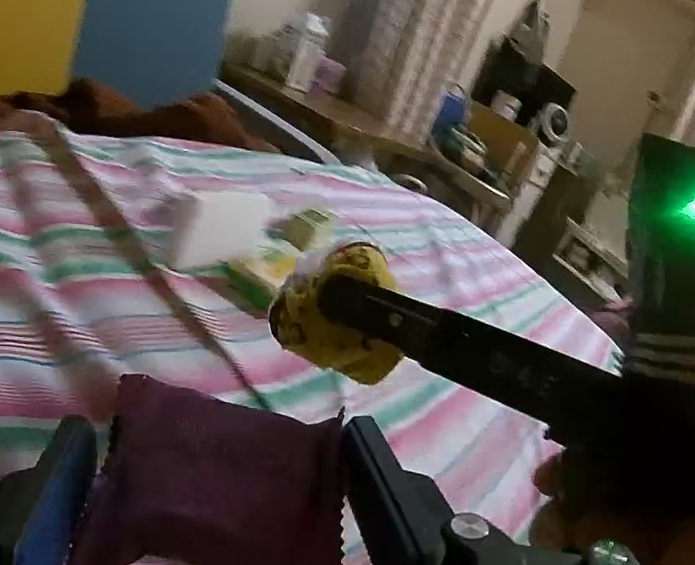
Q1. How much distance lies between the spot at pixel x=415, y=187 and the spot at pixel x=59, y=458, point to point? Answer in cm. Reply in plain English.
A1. Going straight from the spot at pixel x=415, y=187 to the spot at pixel x=59, y=458 covers 133.1cm.

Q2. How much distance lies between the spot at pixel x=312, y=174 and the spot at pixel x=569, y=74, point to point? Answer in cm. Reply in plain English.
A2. Going straight from the spot at pixel x=312, y=174 to the spot at pixel x=569, y=74 covers 290.0cm.

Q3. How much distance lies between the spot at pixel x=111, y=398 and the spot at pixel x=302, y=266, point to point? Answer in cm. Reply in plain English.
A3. Going straight from the spot at pixel x=111, y=398 to the spot at pixel x=302, y=266 covers 11.6cm.

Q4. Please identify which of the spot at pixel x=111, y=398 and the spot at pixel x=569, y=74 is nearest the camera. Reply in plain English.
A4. Between the spot at pixel x=111, y=398 and the spot at pixel x=569, y=74, the one more in the foreground is the spot at pixel x=111, y=398.

